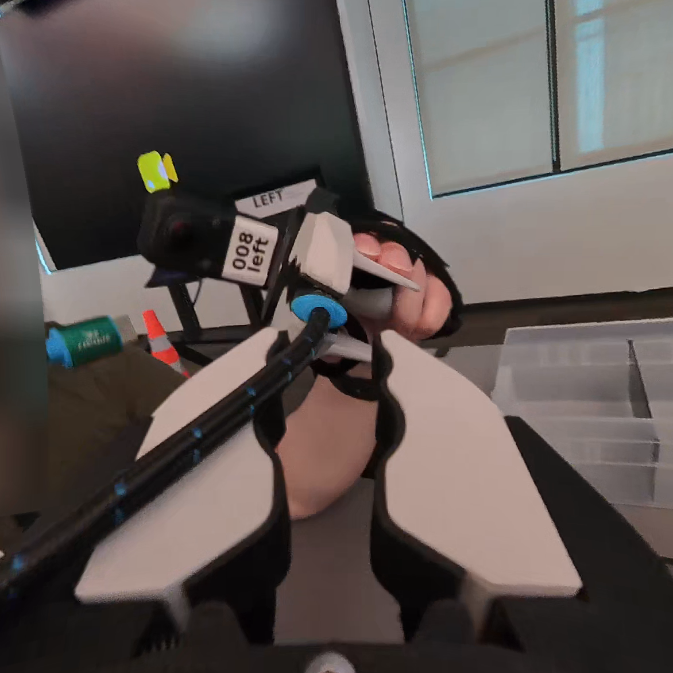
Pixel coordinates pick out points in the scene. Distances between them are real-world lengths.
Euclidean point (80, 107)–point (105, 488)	2142 millimetres
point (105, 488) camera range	76 millimetres
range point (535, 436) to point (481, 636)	38 millimetres
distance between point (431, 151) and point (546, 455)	3031 millimetres
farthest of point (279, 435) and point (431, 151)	point (431, 151)
